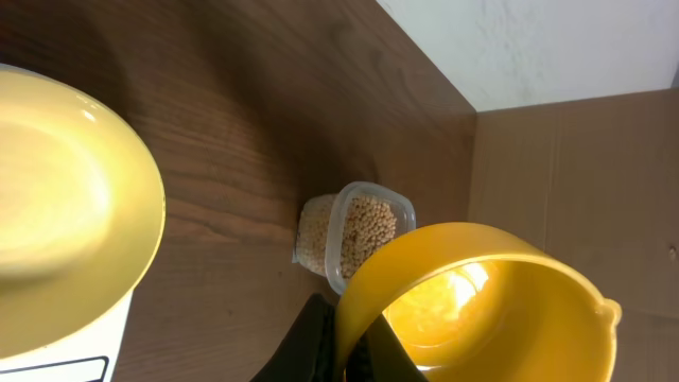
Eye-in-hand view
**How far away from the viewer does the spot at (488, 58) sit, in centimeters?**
Estimated at 61.3 centimeters.

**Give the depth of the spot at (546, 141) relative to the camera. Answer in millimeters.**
Close to 750 millimeters.

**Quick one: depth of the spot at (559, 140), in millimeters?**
I'd say 733 millimeters.

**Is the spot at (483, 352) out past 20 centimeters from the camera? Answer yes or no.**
no

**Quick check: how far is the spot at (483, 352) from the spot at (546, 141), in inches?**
Around 30.6 inches, point to point.

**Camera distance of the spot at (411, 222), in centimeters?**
Close to 44.7 centimeters.

